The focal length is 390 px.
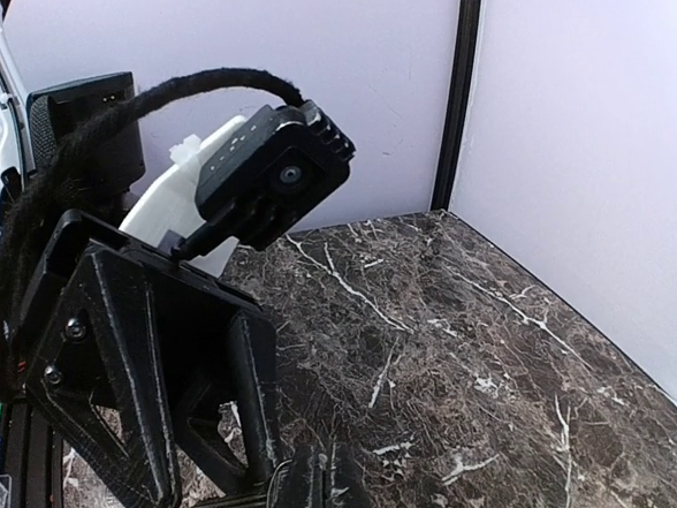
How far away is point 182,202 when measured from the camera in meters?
0.145

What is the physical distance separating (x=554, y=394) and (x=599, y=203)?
0.302m

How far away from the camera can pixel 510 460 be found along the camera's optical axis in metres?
0.335

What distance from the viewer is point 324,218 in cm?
76.6

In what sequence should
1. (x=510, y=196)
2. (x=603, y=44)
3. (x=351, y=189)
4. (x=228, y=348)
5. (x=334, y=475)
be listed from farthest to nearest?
(x=351, y=189), (x=510, y=196), (x=603, y=44), (x=228, y=348), (x=334, y=475)

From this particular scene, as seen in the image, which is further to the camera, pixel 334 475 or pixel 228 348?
pixel 228 348

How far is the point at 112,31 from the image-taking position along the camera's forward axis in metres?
0.434

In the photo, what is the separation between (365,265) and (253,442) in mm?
506

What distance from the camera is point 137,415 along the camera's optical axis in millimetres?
85

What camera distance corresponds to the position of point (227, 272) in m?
0.567

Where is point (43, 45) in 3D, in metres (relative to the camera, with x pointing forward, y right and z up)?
(0.392, -0.412, 0.298)

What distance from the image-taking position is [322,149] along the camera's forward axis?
12.5 cm

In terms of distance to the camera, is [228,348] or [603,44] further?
[603,44]

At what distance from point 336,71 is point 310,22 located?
99 mm

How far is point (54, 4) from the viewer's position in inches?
14.56

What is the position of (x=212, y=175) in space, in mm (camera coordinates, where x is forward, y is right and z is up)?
(127, -42, 27)

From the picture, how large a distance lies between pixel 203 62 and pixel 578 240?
645 mm

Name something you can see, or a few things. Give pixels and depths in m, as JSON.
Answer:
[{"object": "black corner post", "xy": [465, 97], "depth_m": 0.728}]
